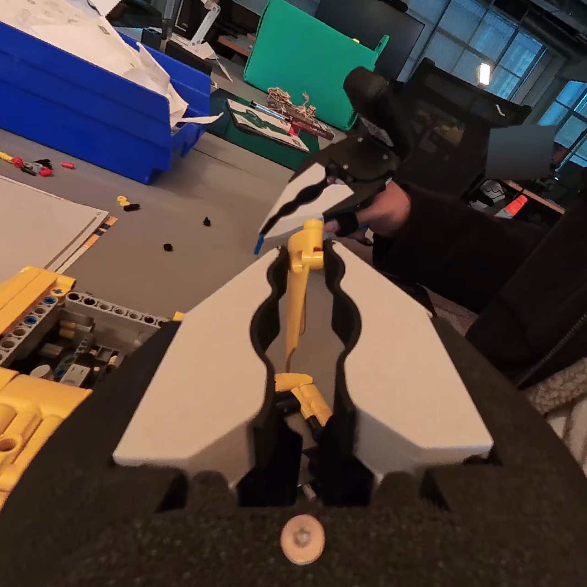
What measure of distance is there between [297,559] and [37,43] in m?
0.45

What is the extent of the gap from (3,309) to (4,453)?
0.289 ft

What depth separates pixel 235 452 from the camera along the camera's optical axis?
6.9 cm

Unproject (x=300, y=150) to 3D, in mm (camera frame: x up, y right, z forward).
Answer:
(329, 19, 833)

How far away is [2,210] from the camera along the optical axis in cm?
30.1

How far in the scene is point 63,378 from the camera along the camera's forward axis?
168mm

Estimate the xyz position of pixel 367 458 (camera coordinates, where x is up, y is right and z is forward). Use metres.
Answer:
(-0.032, 0.015, 0.073)

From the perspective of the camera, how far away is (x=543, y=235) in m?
0.41

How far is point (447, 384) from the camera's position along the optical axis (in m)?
0.08

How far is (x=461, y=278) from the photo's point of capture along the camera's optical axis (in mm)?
424

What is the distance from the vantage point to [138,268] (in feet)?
1.03

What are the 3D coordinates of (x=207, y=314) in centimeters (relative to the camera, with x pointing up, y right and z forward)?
(-0.5, -2.2, 9.8)

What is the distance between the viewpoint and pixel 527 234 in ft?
1.33

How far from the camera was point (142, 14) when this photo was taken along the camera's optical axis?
7.370ft
